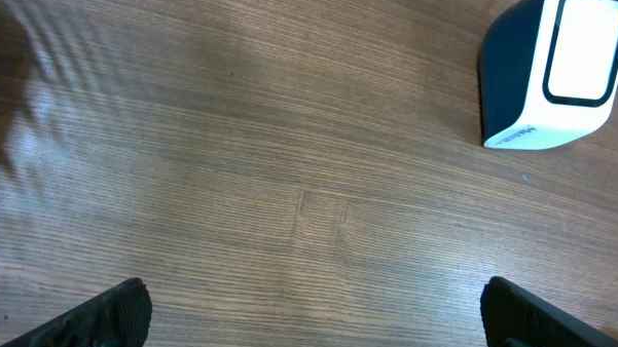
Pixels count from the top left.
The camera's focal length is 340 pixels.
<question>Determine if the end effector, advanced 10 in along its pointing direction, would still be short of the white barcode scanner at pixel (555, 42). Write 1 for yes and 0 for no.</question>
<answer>0</answer>
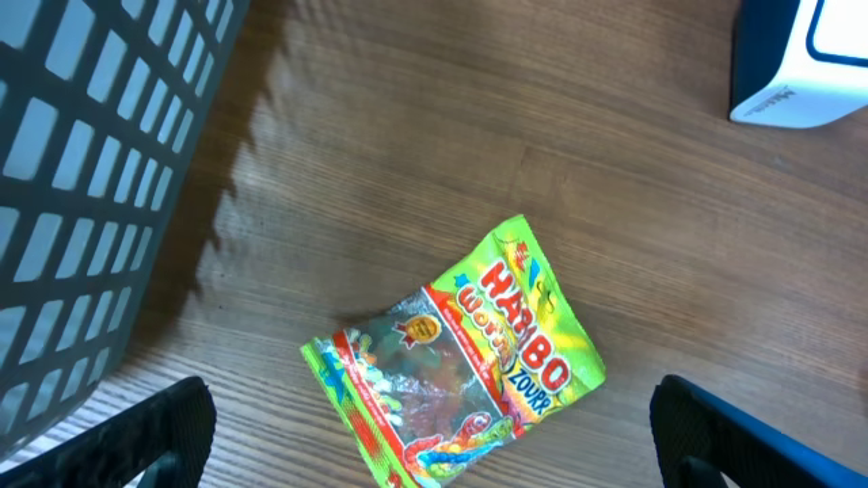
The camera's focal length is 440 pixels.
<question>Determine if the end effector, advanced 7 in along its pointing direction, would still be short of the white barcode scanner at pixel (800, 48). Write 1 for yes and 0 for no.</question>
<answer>1</answer>
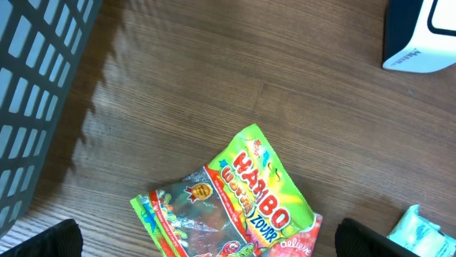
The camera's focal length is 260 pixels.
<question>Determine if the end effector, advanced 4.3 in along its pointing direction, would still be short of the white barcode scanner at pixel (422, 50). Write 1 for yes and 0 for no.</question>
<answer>1</answer>
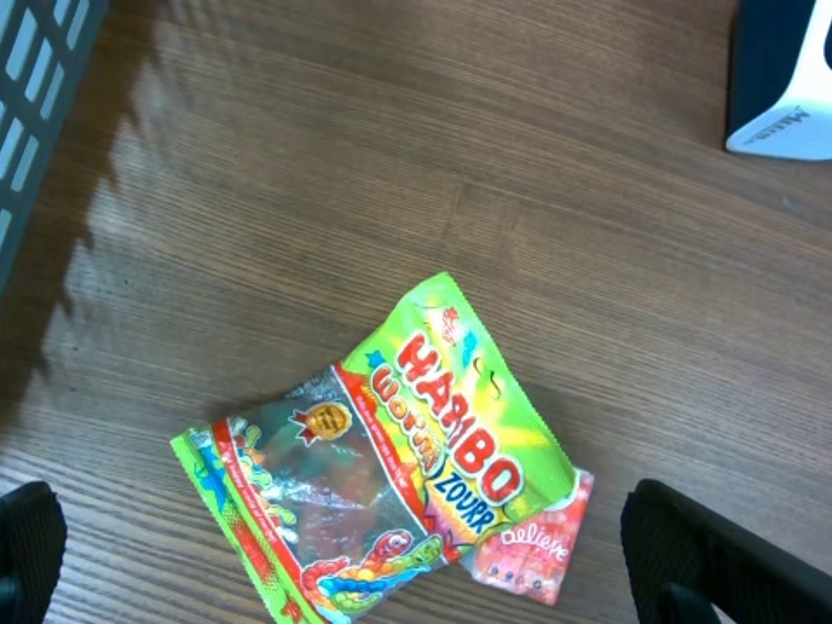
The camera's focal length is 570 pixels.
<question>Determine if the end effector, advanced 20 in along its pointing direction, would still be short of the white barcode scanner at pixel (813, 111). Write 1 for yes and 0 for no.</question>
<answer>0</answer>
